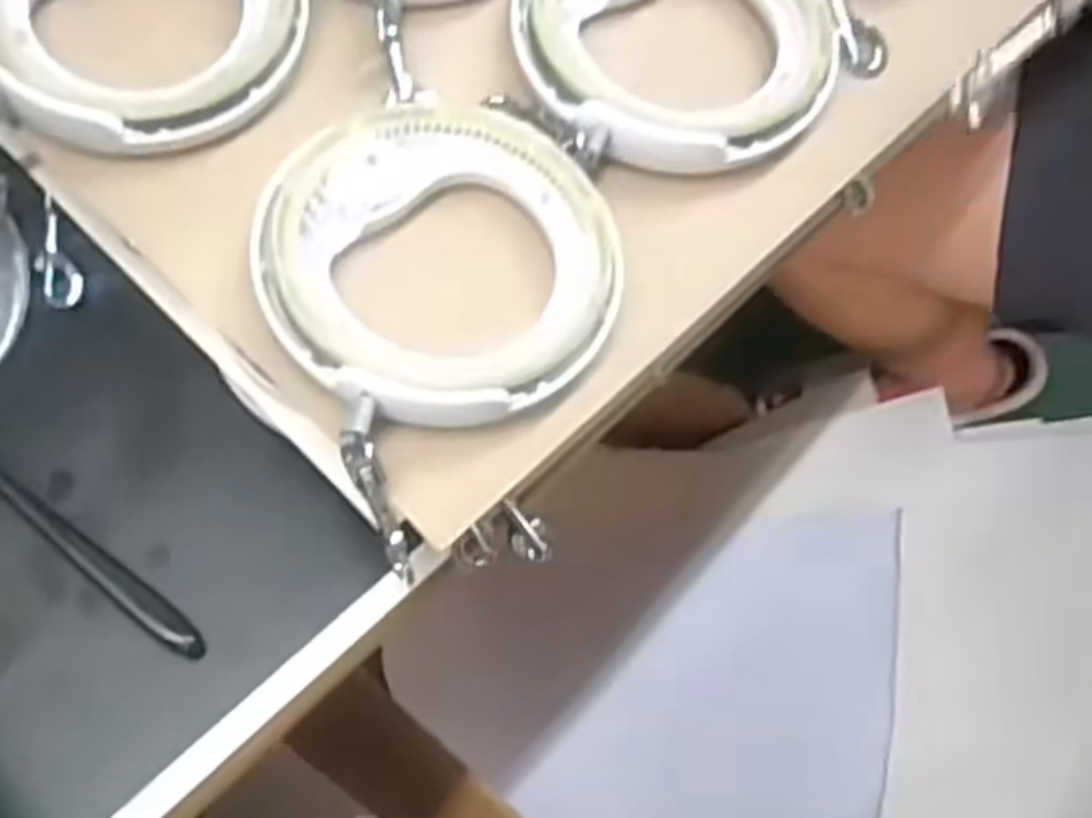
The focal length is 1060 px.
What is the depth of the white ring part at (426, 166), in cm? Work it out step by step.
Edge pixels: (249, 264), (623, 264)
Real span ≈ 13.8 cm
Span in pixels = 623 - 249 = 374 px
Depth = focal length · real span / span in pixels = 1060 · 13.8 / 374 = 39.1 cm
